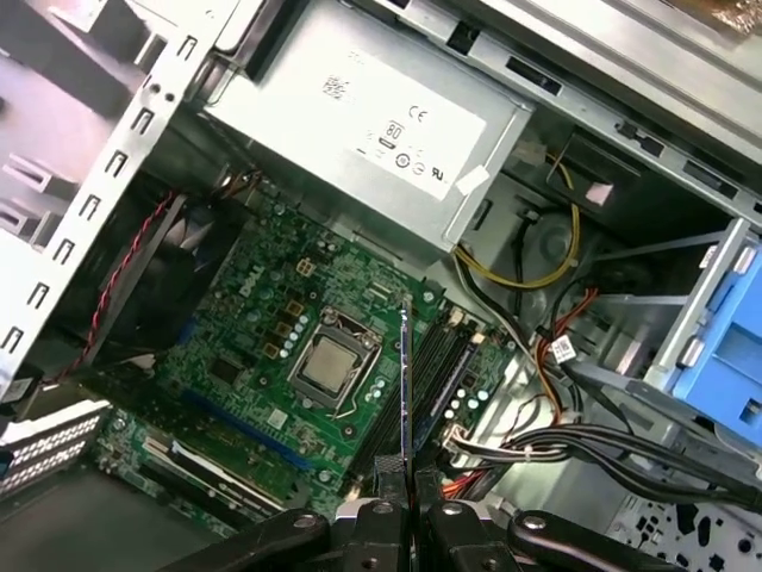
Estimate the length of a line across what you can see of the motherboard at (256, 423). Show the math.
Real span ≈ 24.8 cm
Edges: (174, 507), (404, 274)
Span in the image = √((404 - 174)² + (507 - 274)²) = 327 px
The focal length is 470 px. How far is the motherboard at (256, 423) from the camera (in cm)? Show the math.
Depth = focal length · real span / span in the image = 470 · 24.8 / 327 = 35.6 cm
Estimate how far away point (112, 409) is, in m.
0.357
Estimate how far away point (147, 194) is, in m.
0.220
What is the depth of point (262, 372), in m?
0.357
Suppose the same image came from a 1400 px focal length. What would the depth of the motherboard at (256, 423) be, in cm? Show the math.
Depth = focal length · real span / span in the image = 1400 · 24.8 / 327 = 106.2 cm
